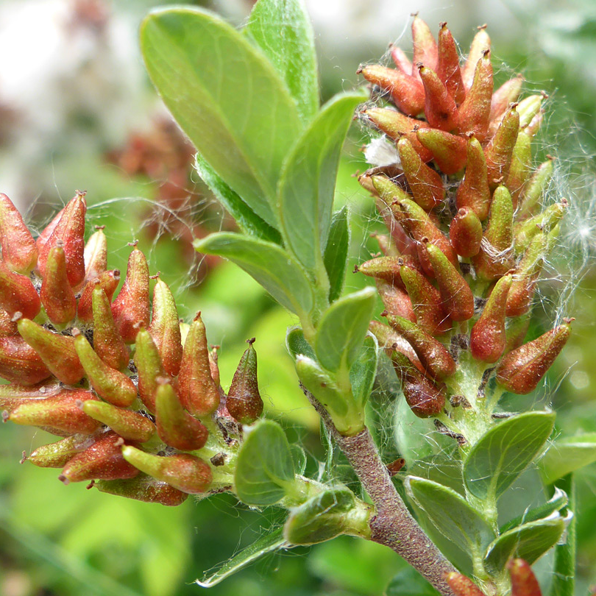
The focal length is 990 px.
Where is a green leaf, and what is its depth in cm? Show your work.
Location: (222, 99)
Opposite edges: (165, 9), (277, 225)
Size in pixels = sqrt((277 - 165)^2 + (225 - 9)^2) = 243 px
Actual size ≈ 1.4 cm
Distance = focal length * actual size / size in pixels = 990 * 1.4 / 243 = 5.7 cm
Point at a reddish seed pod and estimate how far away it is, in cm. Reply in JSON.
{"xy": [6, 357], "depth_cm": 6.5}
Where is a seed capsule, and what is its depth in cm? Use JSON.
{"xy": [196, 373], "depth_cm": 6.6}
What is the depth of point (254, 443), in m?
0.060
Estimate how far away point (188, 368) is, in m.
0.066
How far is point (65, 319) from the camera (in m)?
0.068
